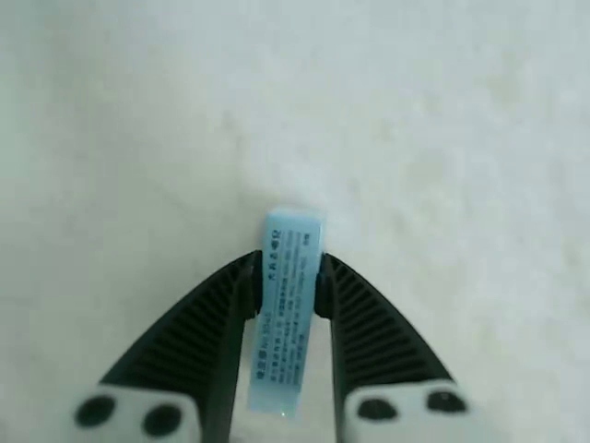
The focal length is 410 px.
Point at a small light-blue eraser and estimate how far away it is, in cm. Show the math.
Position in the image: (293, 242)
Endpoints: (277, 413), (295, 212)
Apparent size = √((295 - 277)² + (413 - 212)²) = 202 px
Physical size ≈ 6.8 cm
Distance from the camera = focal length · physical size / apparent size = 410 · 6.8 / 202 = 13.8 cm
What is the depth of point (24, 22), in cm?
14.4
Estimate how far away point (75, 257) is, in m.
0.159
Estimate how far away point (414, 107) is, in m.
0.138
